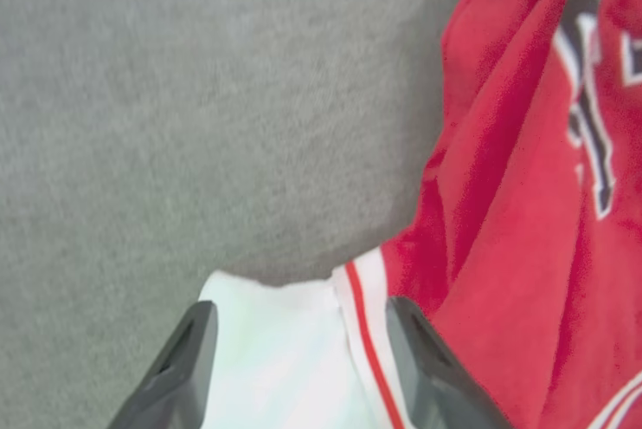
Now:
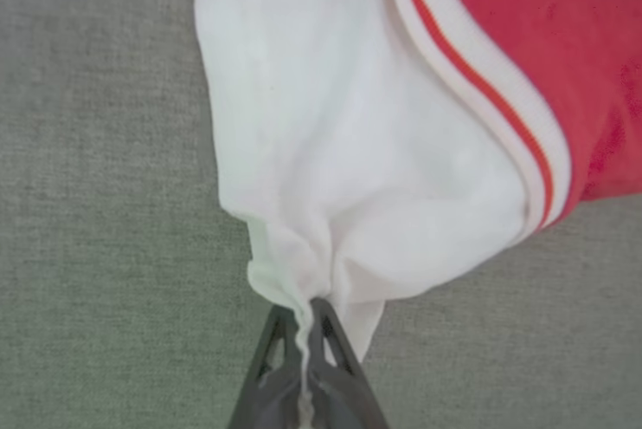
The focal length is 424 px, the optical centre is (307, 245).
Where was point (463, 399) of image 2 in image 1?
out of view
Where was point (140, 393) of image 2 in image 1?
out of view
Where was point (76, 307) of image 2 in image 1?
out of view
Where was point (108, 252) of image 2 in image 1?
out of view
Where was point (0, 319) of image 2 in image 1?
out of view
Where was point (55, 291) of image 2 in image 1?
out of view
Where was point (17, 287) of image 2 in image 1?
out of view
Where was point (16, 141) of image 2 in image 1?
out of view
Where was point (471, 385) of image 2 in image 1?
out of view
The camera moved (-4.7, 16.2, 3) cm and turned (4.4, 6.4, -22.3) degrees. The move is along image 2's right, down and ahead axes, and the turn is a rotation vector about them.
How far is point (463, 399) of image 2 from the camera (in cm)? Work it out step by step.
Same point in image 1: out of view, so can't triangulate
Estimated depth ~ 14.7 cm
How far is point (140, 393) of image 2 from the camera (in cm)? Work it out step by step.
Same point in image 1: out of view, so can't triangulate
Estimated depth ~ 12.8 cm
